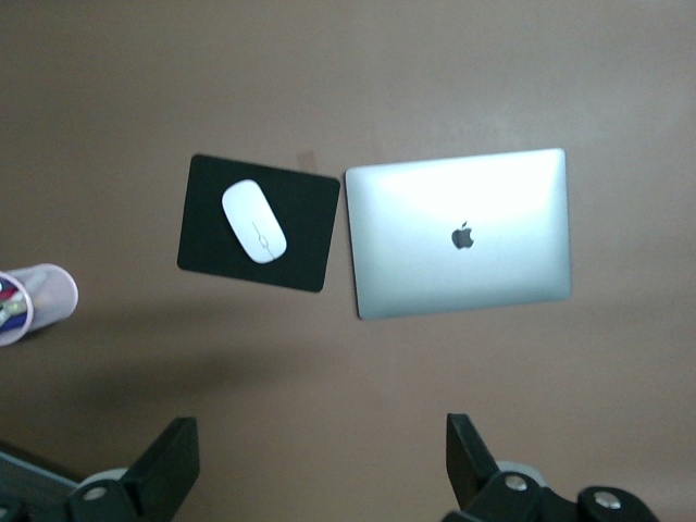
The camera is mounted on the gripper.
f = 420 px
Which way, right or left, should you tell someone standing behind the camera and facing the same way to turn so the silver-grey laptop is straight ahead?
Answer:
right
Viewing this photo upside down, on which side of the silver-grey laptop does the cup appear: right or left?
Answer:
right
